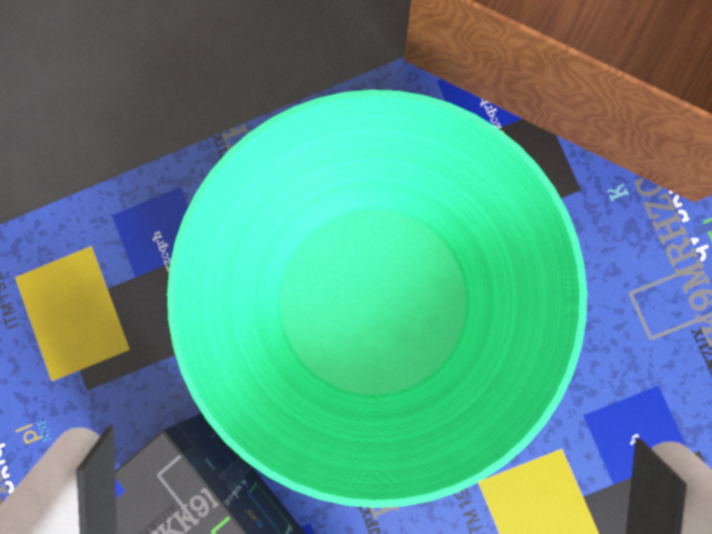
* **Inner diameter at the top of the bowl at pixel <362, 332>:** 144 mm
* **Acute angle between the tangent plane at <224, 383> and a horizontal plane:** 60 degrees
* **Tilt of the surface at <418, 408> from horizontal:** 53 degrees
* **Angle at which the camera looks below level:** 84 degrees
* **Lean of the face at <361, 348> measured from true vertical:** 90 degrees
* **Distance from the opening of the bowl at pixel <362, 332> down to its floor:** 52 mm
